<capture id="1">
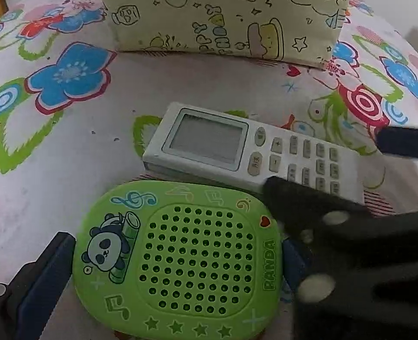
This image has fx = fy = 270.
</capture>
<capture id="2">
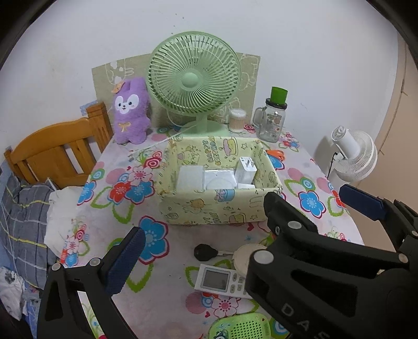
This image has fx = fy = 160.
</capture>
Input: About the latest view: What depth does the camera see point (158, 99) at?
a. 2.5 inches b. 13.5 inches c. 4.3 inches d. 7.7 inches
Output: b
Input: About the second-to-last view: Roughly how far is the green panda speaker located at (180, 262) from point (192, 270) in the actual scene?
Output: 0.3 inches
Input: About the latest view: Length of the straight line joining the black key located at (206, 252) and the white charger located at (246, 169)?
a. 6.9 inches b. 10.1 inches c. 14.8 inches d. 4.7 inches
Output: a
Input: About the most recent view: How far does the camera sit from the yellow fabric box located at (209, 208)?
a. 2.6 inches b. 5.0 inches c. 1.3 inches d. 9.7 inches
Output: d
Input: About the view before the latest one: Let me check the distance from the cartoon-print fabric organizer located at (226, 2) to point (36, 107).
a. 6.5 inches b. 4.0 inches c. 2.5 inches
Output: a
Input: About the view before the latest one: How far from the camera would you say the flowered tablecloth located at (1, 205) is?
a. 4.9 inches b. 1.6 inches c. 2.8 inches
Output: a
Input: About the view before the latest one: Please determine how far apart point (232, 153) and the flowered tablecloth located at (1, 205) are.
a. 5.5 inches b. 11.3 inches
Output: a
